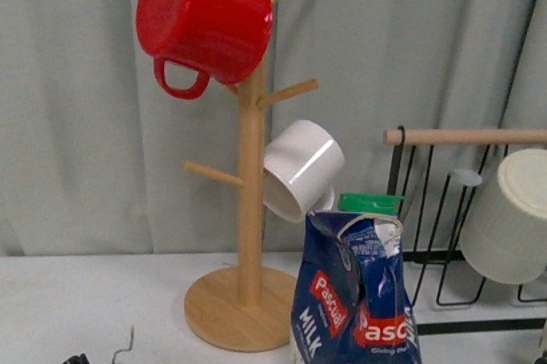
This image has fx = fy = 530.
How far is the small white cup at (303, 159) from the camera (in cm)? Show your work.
Physical span ~ 8.8 cm
Edge pixels: (303, 120), (303, 219)
Span in the image = 219 - 120 = 99 px
Distance from the camera = focal length * physical span / span in the image = 530 * 8.8 / 99 = 47.1 cm
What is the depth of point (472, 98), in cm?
51.3
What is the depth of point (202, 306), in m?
0.510
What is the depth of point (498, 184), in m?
0.422
